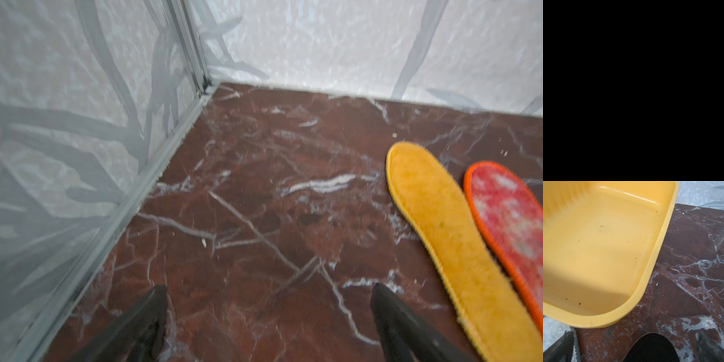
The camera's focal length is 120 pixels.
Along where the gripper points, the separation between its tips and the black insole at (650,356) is 2.1 centimeters.
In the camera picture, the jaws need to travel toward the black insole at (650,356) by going down.
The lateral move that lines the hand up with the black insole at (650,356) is 1.8 centimeters right.
